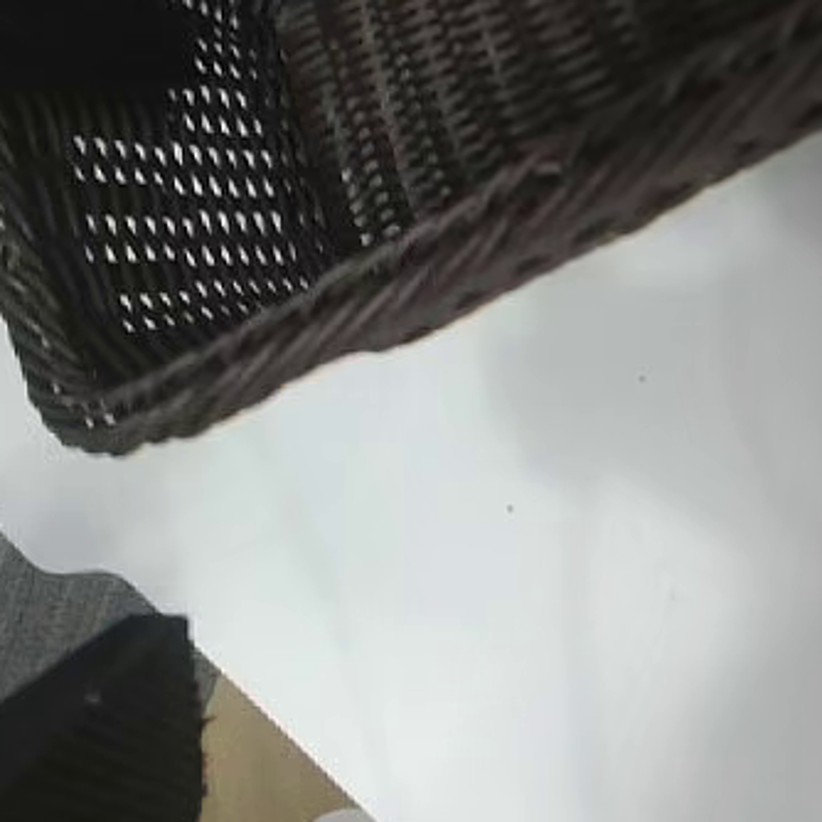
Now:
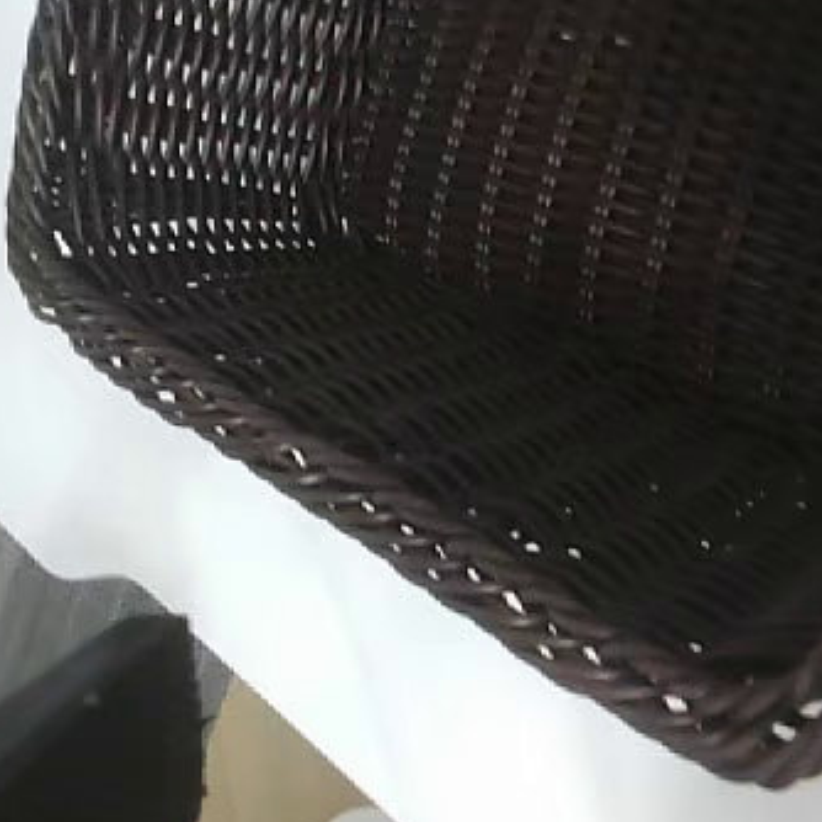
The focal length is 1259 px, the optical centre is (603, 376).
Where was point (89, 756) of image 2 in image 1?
on the gripper
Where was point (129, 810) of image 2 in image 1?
on the gripper
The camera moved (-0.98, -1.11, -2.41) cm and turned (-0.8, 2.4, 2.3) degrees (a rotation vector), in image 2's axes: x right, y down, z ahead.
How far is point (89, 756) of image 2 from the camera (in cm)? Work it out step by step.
Match in image 1: it moves with the camera, so can't triangulate
Depth by eye ≈ 10.2 cm
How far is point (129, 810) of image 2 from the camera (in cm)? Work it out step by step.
Match in image 1: it moves with the camera, so can't triangulate
Depth by eye ≈ 10.8 cm
